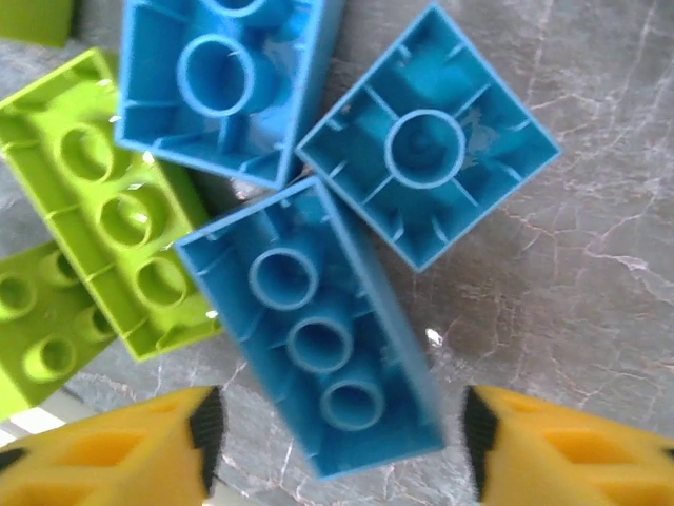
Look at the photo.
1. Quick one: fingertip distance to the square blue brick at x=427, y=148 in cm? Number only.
5.9
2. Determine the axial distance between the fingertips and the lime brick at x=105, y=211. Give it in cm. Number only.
1.7
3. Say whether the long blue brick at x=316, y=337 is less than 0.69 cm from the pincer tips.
Nope.
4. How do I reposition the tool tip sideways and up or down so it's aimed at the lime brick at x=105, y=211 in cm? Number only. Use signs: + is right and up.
[-5.3, +4.0]
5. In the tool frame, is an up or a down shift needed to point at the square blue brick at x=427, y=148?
up
